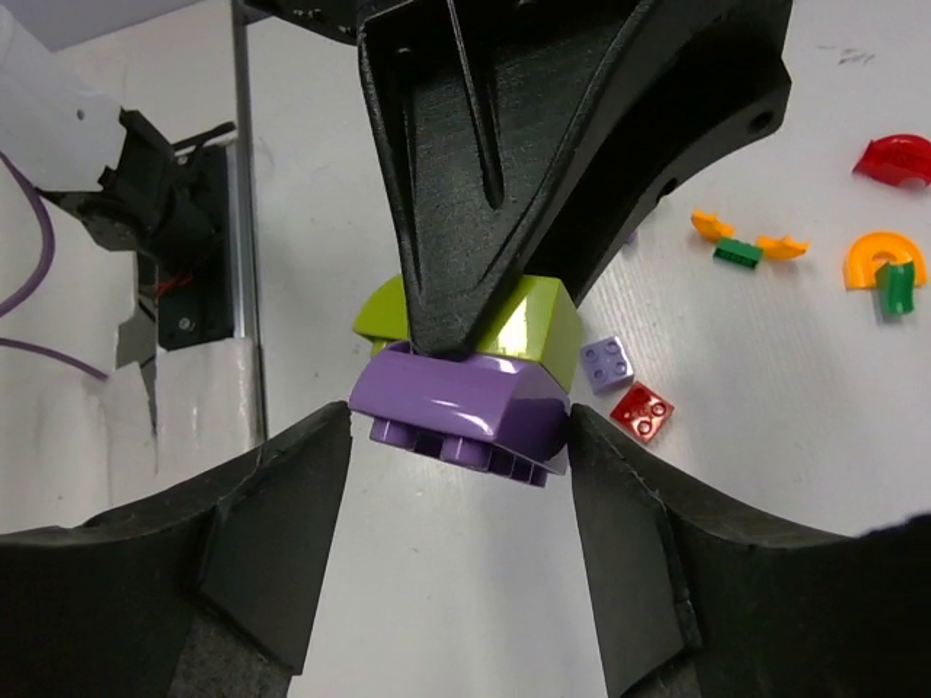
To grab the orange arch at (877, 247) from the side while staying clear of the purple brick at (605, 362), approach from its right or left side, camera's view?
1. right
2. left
1

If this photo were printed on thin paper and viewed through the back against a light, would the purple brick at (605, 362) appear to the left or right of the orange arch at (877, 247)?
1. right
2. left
1

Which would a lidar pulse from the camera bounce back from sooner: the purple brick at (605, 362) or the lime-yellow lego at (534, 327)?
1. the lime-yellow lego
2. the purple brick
1

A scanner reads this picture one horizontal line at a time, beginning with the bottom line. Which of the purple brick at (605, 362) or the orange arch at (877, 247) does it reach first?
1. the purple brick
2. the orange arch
1

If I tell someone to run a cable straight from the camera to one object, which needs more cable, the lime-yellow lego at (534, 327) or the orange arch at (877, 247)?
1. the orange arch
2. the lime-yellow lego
1

